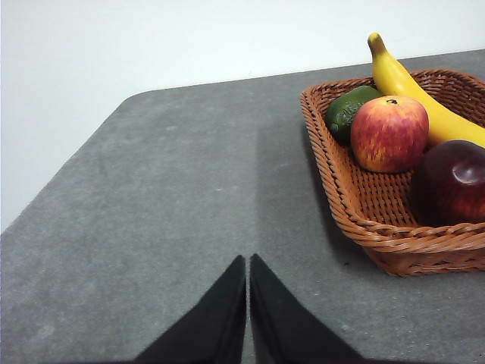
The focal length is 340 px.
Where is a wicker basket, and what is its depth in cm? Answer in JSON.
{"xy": [369, 204], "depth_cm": 30.7}
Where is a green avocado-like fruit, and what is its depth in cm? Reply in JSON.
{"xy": [342, 109], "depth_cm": 37.7}
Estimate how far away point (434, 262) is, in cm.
22.8
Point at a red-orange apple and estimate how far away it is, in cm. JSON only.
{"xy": [389, 128], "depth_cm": 30.7}
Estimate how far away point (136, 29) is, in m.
0.67
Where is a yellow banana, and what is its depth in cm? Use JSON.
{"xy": [392, 80], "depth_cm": 38.2}
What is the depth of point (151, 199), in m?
0.38
